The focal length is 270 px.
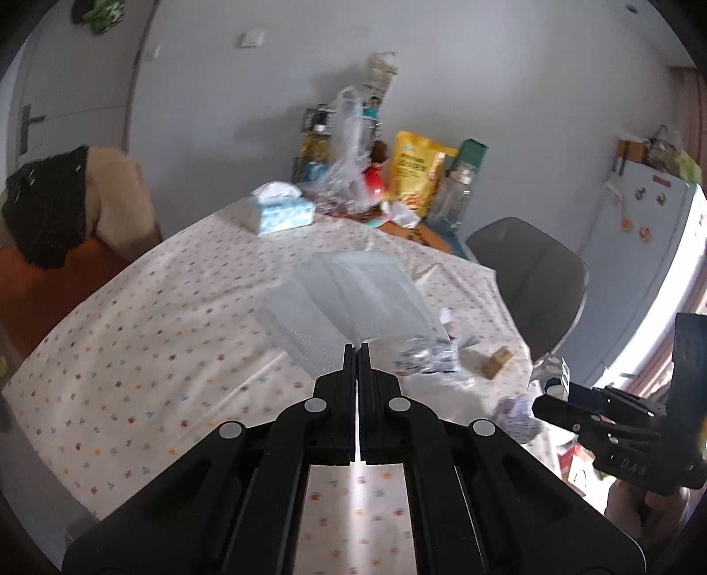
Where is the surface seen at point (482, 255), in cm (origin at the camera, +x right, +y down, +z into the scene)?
(43.8, -9.4, 84.8)

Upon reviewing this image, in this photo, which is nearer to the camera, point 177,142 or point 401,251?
point 401,251

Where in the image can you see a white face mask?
(348, 301)

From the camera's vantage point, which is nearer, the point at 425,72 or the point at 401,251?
the point at 401,251

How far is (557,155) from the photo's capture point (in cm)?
83.8

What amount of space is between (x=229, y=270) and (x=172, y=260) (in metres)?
0.105

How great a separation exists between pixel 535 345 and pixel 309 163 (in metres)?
0.876

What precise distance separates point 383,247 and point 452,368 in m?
0.373

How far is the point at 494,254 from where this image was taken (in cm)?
83.2

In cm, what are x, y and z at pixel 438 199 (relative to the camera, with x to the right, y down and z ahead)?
(29.4, -29.0, 88.1)

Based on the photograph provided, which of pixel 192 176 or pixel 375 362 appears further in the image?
pixel 192 176

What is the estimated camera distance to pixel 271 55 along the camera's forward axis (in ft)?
2.723

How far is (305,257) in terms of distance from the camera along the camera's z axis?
0.488 m

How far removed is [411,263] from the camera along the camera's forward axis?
583 millimetres

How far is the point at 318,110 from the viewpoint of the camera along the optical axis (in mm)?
812

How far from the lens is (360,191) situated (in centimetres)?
76.3

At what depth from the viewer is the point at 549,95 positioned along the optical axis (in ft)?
2.355

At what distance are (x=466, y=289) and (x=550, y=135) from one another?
0.923 meters
